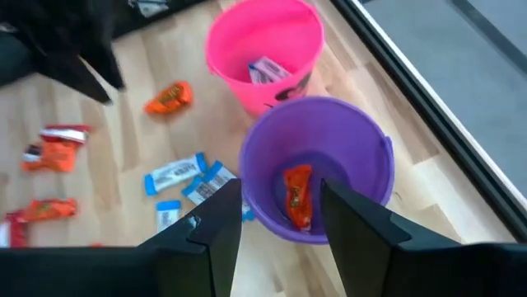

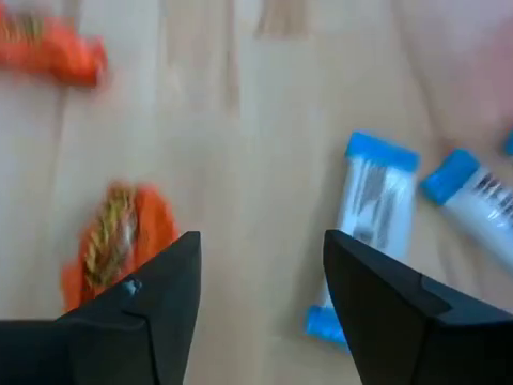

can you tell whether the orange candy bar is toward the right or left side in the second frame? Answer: left
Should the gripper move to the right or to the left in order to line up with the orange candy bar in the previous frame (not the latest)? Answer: left
